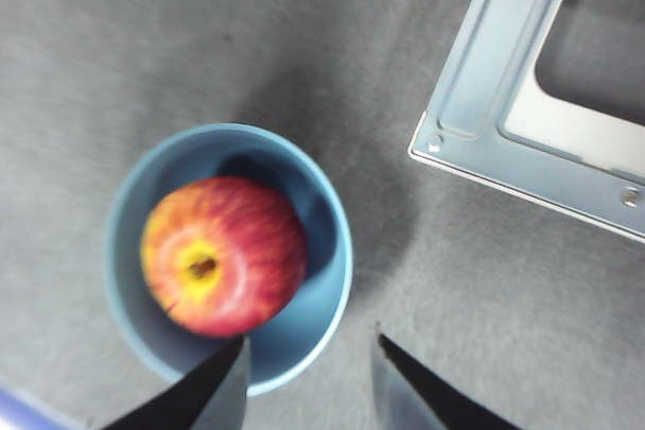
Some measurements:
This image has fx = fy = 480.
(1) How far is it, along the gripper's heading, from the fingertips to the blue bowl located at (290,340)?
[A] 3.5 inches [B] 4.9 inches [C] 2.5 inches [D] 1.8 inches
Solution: A
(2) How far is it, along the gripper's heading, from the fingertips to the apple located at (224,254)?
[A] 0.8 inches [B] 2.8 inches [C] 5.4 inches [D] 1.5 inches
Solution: B
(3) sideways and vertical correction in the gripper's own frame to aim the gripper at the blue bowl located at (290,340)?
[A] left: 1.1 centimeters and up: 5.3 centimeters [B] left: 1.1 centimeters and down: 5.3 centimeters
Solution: B
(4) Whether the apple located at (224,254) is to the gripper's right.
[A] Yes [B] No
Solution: B
